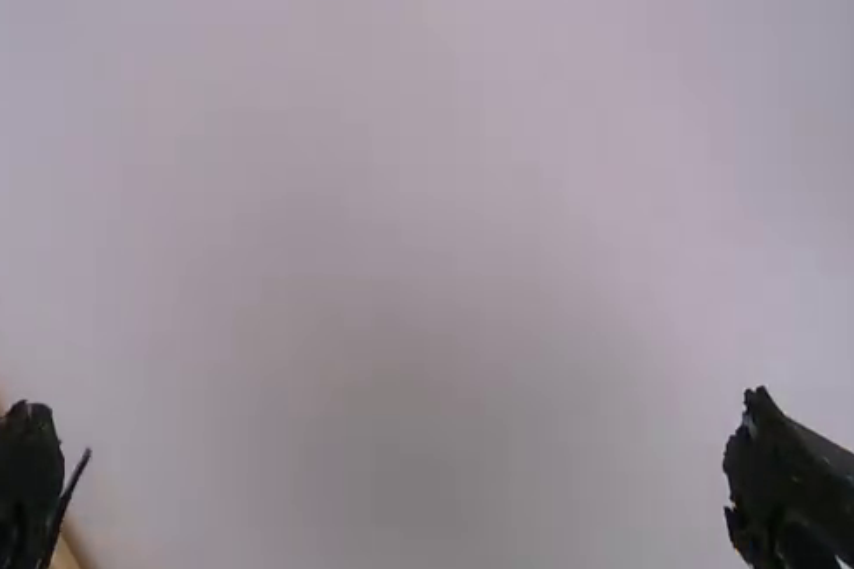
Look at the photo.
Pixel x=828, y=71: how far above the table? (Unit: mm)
0 mm
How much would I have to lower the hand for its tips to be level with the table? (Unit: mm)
143 mm
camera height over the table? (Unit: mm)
238 mm
